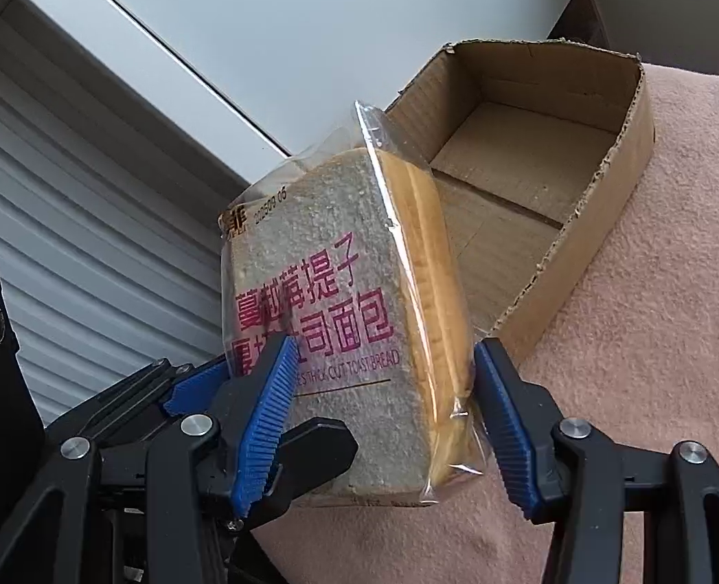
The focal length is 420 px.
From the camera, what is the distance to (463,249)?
267mm

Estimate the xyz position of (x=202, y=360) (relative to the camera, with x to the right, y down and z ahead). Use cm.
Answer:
(-21.0, 9.6, 53.7)

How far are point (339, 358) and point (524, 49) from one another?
0.790 ft

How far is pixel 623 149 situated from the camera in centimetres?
16.5

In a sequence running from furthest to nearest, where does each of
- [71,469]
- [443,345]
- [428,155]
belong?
1. [428,155]
2. [443,345]
3. [71,469]

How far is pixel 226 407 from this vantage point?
9.0 centimetres

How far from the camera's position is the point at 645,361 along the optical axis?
17.3 cm

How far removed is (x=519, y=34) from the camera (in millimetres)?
453

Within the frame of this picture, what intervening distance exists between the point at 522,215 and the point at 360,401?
0.620ft

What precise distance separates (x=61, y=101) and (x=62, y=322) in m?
0.24

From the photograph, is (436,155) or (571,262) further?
(436,155)

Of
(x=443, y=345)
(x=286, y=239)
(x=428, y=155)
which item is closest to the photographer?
(x=443, y=345)

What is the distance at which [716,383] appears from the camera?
14.5 cm

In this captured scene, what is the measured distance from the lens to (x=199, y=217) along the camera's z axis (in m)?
0.46

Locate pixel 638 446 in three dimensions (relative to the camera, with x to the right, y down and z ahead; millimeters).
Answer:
(129, 78, 159)

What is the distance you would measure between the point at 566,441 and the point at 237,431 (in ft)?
0.22

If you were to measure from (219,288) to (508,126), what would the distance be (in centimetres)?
38.7

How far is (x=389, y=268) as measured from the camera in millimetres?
105

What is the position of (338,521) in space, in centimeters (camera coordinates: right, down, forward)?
(-1.4, 14.5, 23.7)

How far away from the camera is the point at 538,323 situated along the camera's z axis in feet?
0.63

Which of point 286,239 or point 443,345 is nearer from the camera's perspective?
point 443,345

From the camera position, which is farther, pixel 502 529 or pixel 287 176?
pixel 502 529

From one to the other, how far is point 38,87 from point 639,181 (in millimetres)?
511
